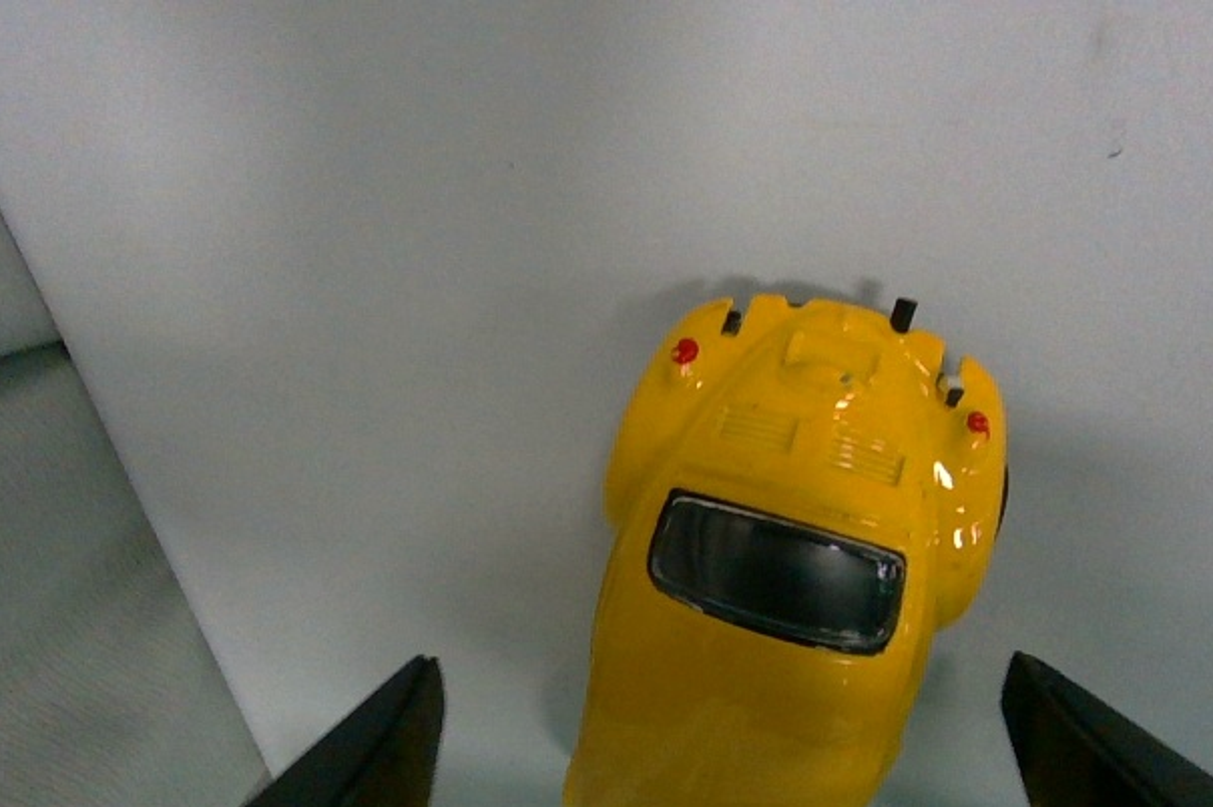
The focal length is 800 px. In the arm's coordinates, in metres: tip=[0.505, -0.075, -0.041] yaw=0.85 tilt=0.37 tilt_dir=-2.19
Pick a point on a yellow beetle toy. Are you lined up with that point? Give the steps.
Yellow beetle toy: at (780, 625)
Spot straight below the gripper: (708, 661)
Offset right in the image ~ 0.009 m
Offset up in the image ~ 0.016 m
Image right, in the arm's axes = (cos(yaw), sin(yaw)) = (cos(0.85), sin(0.85)) = (0.660, 0.751)
Image up, in the arm's axes = (-sin(yaw), cos(yaw)) = (-0.751, 0.660)
Move = offset right * image right + offset up * image up = 0.009 * (0.660, 0.751) + 0.016 * (-0.751, 0.660) = (-0.006, 0.017) m
Target = tip + move = (0.505, -0.075) + (-0.006, 0.017) = (0.499, -0.058) m
Length of the move = sqrt((-0.006)**2 + 0.017**2) = 0.018 m
Lined up (within 0.02 m)? 0.018 < 0.02, so yes
